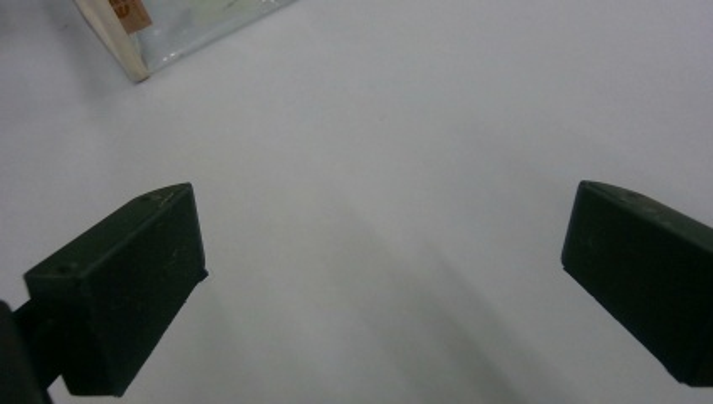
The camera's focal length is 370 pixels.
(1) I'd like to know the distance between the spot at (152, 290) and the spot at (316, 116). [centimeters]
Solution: 15.1 cm
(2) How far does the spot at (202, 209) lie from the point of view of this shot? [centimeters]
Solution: 17.9 cm
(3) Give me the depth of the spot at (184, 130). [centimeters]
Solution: 21.1 cm
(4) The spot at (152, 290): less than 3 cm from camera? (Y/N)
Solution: N
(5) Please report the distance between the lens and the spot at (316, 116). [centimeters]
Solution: 20.3 cm
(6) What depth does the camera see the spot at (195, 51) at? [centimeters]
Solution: 25.1 cm
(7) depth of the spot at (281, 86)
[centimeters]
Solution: 22.1 cm
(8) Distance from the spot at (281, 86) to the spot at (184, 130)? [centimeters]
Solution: 6.2 cm
